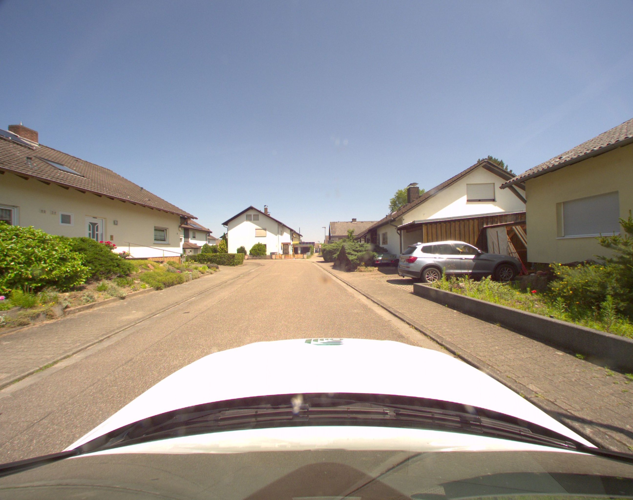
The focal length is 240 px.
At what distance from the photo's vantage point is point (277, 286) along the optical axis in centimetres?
1016

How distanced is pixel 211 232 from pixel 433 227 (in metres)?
56.5

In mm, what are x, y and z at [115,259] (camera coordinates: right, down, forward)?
(-7755, 417, 8957)

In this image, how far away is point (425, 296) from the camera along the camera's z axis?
720 centimetres

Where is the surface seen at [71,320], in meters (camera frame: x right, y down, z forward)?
(-5.71, 1.63, 5.42)

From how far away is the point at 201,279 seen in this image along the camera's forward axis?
42.8 ft

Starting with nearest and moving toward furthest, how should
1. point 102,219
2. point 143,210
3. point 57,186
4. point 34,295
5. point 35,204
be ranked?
point 34,295 → point 35,204 → point 57,186 → point 102,219 → point 143,210

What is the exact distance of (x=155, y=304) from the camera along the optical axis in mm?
7193

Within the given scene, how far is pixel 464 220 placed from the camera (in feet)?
40.7

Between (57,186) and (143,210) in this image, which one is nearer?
(57,186)

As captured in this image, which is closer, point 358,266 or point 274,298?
point 274,298

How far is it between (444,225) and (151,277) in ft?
46.3

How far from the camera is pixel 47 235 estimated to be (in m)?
6.56

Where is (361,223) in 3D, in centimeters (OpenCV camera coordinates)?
(828, -518, 4898)

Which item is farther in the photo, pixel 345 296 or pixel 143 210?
pixel 143 210

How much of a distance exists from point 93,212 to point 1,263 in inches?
292

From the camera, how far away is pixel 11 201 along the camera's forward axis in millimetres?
8395

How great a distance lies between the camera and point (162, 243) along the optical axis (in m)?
16.2

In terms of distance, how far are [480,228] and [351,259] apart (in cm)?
730

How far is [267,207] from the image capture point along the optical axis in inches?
1838

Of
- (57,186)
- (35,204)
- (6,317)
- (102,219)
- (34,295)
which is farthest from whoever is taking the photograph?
(102,219)

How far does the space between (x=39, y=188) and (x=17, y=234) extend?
485 cm

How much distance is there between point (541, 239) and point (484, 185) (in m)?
8.45
